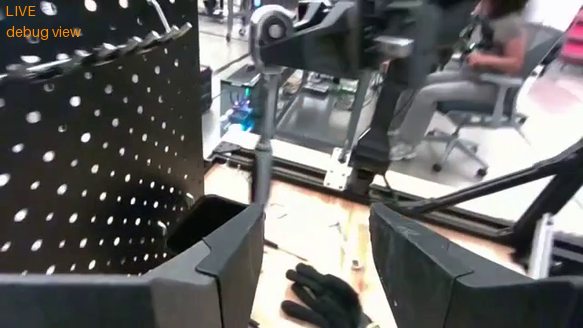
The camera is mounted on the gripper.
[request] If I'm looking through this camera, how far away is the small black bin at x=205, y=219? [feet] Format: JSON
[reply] {"value_ft": 1.1}
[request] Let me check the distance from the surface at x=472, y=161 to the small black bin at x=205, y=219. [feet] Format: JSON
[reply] {"value_ft": 10.0}
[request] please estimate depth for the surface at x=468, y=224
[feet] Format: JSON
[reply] {"value_ft": 2.2}
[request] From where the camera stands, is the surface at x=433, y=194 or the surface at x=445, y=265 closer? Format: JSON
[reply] {"value": "surface at x=445, y=265"}
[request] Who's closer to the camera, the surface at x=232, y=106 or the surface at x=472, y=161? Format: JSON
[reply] {"value": "surface at x=232, y=106"}
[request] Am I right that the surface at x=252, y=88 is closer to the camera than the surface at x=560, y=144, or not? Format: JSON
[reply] {"value": true}
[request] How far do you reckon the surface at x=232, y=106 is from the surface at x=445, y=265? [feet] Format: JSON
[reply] {"value_ft": 7.6}
